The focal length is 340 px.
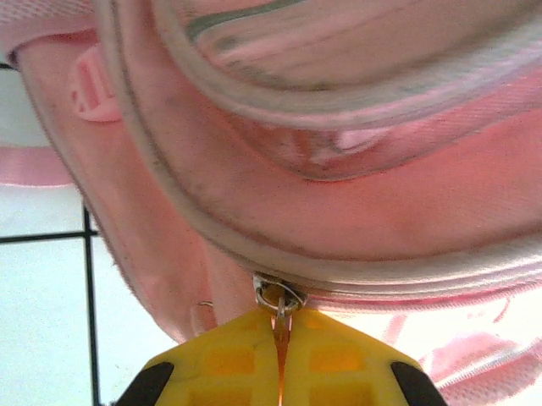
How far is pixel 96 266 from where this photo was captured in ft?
0.644

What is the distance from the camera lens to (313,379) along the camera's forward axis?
0.059m

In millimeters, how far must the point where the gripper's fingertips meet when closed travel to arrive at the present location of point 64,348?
157

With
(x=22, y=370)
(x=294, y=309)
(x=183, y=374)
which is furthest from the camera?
(x=22, y=370)

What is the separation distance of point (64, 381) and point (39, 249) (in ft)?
0.248

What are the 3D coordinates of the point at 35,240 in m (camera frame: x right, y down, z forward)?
(-0.133, 0.020, 0.188)

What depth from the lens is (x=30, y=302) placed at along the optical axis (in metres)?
0.185

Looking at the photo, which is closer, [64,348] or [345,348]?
[345,348]

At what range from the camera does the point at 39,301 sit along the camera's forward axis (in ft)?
0.610

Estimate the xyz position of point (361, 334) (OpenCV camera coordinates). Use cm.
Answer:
(2.1, 2.9, 7.5)

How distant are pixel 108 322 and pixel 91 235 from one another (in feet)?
0.171

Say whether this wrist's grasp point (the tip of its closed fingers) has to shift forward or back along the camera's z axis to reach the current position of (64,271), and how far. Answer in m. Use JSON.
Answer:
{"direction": "forward", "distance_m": 0.097}

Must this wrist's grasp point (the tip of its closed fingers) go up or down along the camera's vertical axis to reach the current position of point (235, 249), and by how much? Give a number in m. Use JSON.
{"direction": "up", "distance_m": 0.022}

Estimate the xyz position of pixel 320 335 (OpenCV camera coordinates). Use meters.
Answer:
(0.011, 0.029, 0.075)

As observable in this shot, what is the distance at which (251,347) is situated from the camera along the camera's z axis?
70mm

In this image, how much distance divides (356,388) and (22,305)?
0.650ft

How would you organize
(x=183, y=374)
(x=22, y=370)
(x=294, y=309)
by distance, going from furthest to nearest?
(x=22, y=370) > (x=294, y=309) > (x=183, y=374)

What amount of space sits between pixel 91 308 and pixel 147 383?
0.532ft

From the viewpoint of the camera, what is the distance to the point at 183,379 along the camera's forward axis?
5.8cm

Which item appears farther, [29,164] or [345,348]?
[29,164]

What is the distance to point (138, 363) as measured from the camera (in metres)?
0.198

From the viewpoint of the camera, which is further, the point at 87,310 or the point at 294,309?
the point at 87,310

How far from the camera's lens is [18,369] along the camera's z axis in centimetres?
18.0

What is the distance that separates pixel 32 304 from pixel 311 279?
178 mm

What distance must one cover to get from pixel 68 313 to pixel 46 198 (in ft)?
0.221

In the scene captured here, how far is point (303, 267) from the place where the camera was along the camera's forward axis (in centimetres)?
8.5

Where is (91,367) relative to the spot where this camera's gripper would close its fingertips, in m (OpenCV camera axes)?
(-0.104, 0.059, 0.097)
